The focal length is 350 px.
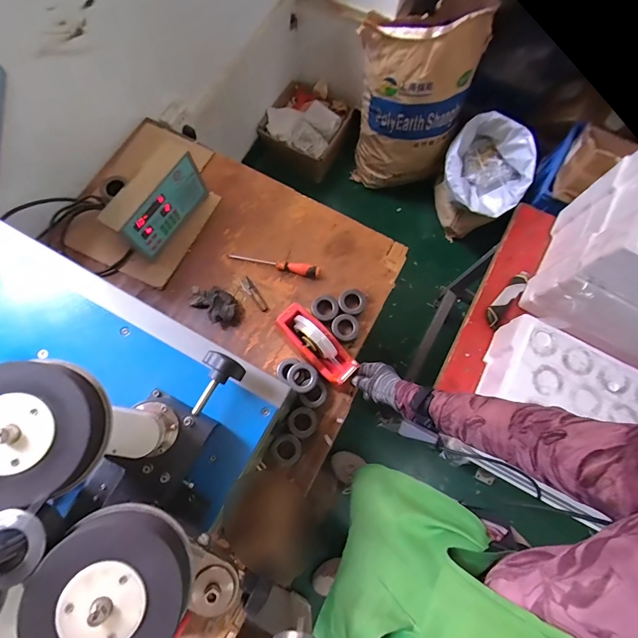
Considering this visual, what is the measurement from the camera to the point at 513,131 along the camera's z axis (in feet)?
4.184

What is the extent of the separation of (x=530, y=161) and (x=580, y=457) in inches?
52.18

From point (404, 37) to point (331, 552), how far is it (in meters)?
1.668

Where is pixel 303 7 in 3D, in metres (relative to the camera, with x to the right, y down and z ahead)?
(-0.058, -1.147, 1.300)

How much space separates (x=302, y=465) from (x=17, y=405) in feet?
1.739

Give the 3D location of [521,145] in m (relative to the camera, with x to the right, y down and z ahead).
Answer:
(0.740, -0.634, 1.289)

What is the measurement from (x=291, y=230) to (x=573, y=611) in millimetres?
797

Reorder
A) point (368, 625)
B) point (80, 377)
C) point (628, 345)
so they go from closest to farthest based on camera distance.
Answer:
point (80, 377)
point (368, 625)
point (628, 345)

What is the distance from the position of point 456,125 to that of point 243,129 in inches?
32.71

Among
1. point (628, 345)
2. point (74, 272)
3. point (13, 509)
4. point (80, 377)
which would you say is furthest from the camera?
point (628, 345)

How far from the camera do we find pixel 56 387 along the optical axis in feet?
1.115

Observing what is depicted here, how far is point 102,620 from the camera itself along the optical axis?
30.0cm

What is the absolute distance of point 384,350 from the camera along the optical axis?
56.41 inches

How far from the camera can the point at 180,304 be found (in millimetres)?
811

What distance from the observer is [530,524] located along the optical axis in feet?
4.078

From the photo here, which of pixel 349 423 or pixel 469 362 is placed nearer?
pixel 469 362

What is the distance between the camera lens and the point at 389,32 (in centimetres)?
104.4

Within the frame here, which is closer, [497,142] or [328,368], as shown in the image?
[328,368]

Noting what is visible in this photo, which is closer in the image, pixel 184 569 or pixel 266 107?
pixel 184 569

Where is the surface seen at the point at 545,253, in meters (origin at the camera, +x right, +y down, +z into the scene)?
(0.536, -0.156, 0.838)

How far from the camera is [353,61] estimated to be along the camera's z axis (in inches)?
53.55

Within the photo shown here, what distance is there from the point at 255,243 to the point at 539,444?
2.346 ft

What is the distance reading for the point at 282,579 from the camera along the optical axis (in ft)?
3.971
